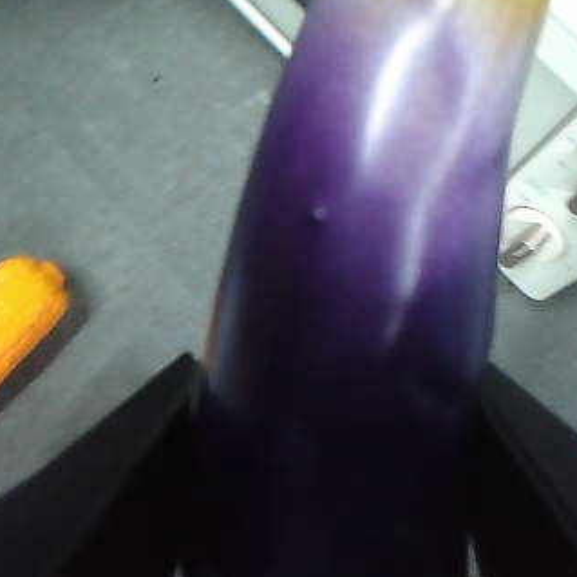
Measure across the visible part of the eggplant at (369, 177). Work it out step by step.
Physical size ≈ 3.0 cm
Edges: (253, 161), (504, 196)
Apparent size = √((504 − 253)² + (196 − 161)²) = 253 px
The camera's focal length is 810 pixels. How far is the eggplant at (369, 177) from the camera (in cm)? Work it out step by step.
Depth = focal length × physical size ÷ apparent size = 810 × 3.0 ÷ 253 = 9.6 cm
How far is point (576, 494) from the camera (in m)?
0.08
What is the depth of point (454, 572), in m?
0.09
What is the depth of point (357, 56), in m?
0.09
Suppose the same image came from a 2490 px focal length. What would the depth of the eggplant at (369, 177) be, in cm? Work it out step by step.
Depth = focal length × physical size ÷ apparent size = 2490 × 3.0 ÷ 253 = 29.5 cm
